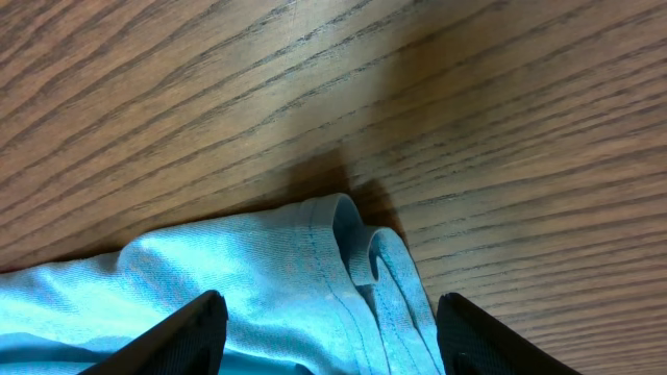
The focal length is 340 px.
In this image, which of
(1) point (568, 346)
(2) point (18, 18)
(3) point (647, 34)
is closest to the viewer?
(3) point (647, 34)

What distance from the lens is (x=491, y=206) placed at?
0.130 meters

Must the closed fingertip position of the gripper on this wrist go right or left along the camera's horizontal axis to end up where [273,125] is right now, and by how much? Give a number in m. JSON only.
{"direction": "left", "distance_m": 0.021}

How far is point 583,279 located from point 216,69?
0.550 ft

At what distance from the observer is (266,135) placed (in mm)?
130

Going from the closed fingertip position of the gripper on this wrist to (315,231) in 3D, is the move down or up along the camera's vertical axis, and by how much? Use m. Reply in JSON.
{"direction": "up", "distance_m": 0.019}

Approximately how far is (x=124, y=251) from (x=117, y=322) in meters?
0.042

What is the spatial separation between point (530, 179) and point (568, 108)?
0.088 ft

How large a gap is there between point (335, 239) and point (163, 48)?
92 millimetres

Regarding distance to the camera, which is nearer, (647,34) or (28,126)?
(647,34)

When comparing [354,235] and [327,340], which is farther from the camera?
[327,340]

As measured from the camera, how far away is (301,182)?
0.136 m

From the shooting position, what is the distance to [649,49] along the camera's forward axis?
102 millimetres

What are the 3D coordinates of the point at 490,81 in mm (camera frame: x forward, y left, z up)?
(112, -53, 35)

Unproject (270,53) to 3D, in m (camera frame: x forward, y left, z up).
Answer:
(0.117, 0.021, 0.046)

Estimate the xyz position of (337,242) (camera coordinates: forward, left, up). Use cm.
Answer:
(11.9, -0.2, -2.0)

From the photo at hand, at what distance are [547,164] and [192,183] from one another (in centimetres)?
13.9

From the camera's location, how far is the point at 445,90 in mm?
115

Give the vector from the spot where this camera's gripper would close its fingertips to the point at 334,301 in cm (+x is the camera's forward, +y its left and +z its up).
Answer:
(4.0, -0.2, -1.1)

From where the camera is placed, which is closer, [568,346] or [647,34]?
[647,34]

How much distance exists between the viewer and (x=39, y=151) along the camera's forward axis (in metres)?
0.146

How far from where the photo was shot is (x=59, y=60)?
0.128m

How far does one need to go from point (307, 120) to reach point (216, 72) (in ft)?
0.122

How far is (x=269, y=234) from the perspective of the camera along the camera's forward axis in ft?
0.415

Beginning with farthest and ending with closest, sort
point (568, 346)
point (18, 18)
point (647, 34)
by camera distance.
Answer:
point (568, 346) > point (18, 18) > point (647, 34)

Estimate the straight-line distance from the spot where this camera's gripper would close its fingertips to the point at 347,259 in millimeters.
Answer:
30

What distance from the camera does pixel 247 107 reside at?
4.96 inches
